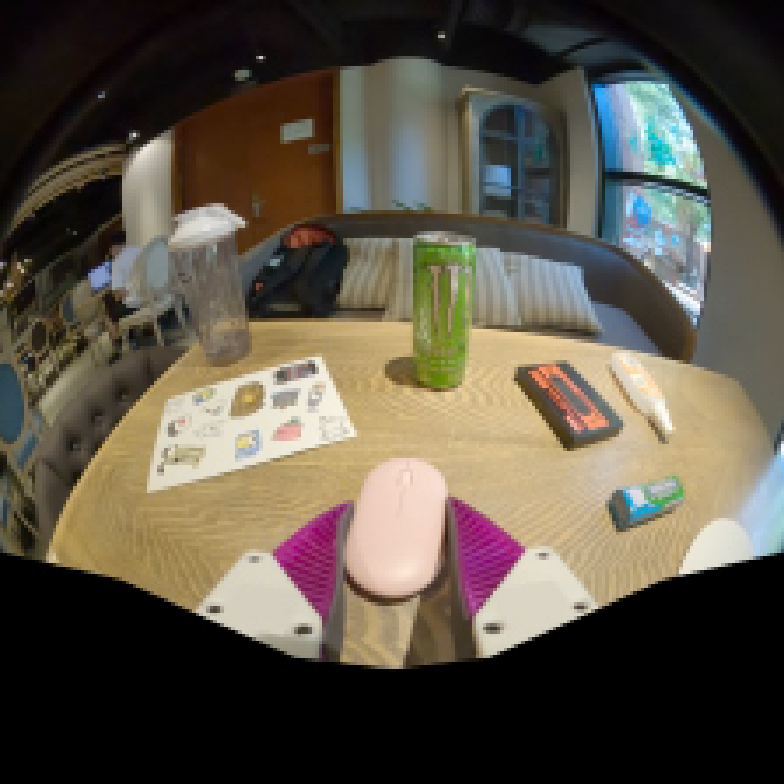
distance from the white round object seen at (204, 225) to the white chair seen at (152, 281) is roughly 2.41 m
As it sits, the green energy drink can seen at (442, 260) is 0.15 m tall.
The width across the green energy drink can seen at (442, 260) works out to 0.05 m.
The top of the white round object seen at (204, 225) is 0.21 m above the work surface.
